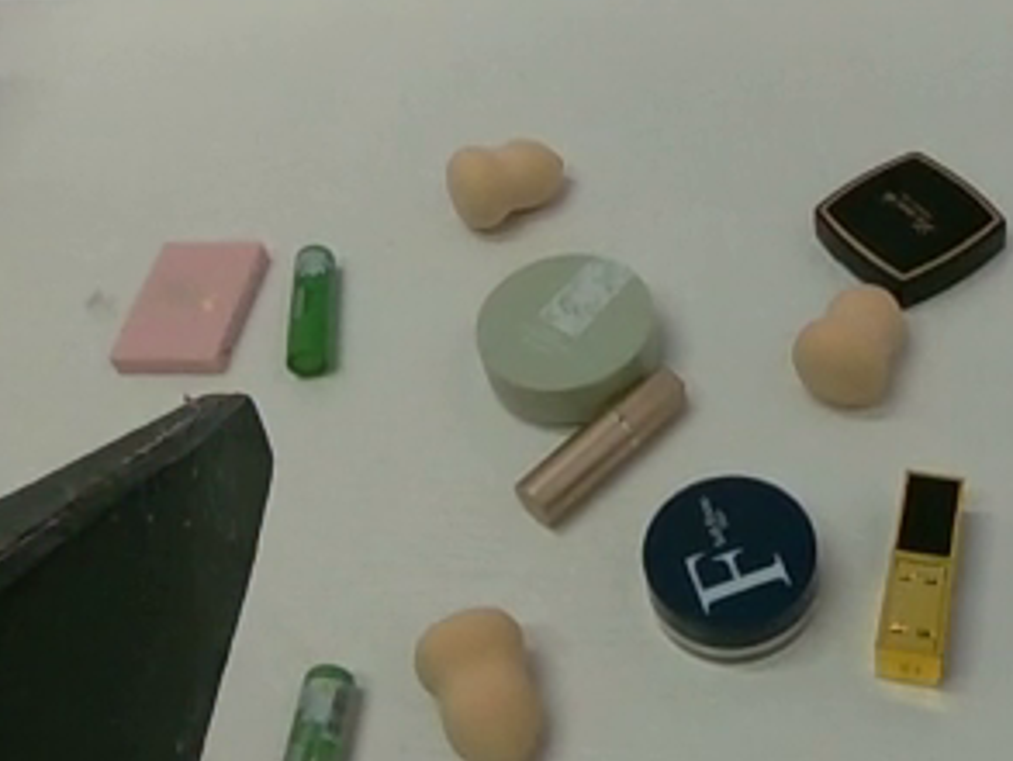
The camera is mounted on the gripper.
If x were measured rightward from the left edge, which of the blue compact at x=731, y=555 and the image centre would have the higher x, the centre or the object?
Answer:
The object
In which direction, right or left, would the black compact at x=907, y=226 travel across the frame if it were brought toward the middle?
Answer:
Left
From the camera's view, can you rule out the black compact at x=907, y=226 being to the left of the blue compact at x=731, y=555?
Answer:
Yes
